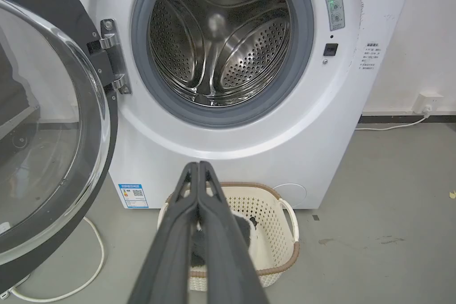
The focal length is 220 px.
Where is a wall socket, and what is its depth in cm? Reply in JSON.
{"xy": [429, 99], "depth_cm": 93.2}
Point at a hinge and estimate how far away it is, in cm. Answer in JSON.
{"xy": [111, 46], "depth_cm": 39.3}
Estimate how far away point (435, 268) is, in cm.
53.0
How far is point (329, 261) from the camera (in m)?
0.57
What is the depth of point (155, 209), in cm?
72.3
